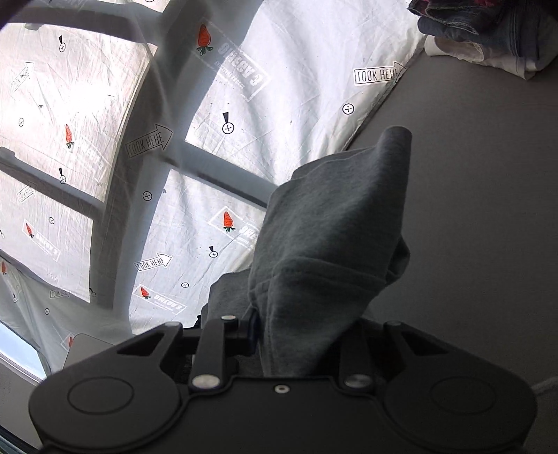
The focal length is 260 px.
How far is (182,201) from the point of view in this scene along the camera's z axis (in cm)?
66.5

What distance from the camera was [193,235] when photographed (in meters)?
0.751

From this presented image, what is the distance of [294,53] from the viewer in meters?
0.462

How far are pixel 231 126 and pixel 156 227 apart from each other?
374 mm

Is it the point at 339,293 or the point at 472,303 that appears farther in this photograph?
the point at 472,303

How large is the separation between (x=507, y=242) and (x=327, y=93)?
0.501m

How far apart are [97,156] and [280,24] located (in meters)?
0.579

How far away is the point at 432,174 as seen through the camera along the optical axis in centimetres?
33.6

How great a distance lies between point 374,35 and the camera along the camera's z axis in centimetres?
44.9

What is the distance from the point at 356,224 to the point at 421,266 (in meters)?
0.269

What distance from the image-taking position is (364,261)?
0.284 feet

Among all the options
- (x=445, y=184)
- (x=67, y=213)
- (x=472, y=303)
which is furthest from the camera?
(x=67, y=213)

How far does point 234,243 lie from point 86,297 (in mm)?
751

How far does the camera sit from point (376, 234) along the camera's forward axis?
86mm

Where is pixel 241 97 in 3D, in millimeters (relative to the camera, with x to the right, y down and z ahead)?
(-98, -324, 514)

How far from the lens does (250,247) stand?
81.5 centimetres

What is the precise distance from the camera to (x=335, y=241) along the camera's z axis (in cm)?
8.7

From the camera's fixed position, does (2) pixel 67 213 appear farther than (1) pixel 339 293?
Yes

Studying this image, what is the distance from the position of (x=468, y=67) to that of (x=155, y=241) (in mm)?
915

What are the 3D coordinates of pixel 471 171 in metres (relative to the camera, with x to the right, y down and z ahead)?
(0.249, -0.093, 0.272)

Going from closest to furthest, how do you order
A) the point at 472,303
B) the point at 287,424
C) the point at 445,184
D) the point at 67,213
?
the point at 287,424 → the point at 472,303 → the point at 445,184 → the point at 67,213

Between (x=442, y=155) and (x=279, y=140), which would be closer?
(x=442, y=155)

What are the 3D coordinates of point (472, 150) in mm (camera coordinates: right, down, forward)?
(262, -127, 276)
